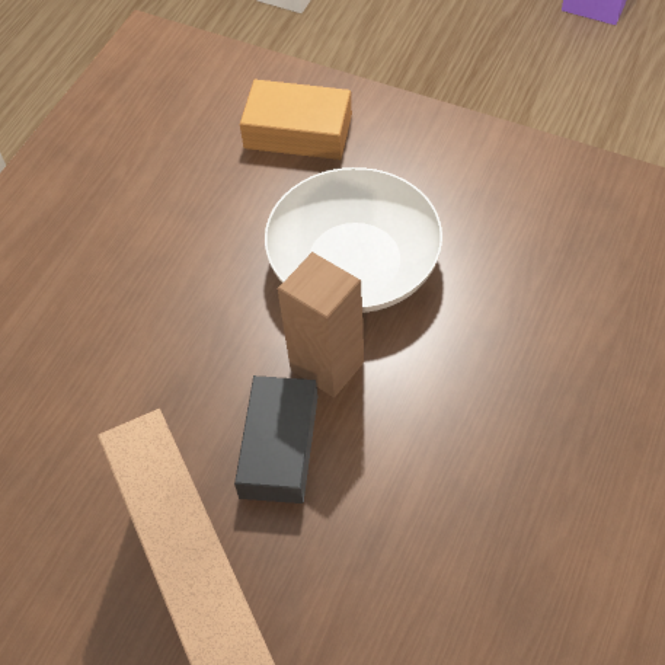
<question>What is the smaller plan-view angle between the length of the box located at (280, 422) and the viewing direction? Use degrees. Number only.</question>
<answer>10</answer>
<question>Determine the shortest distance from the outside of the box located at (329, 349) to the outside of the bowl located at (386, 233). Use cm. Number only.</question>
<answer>0.5</answer>
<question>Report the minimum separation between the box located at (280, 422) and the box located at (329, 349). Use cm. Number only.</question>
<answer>0.5</answer>
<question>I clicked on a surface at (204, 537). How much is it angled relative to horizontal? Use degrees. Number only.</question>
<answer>0</answer>
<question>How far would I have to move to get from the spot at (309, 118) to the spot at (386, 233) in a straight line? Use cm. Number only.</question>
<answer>10.0</answer>
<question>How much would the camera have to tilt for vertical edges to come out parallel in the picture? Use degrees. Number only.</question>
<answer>57</answer>
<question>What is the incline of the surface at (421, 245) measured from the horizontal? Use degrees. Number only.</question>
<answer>35</answer>
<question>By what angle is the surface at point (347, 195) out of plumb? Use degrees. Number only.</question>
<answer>51</answer>
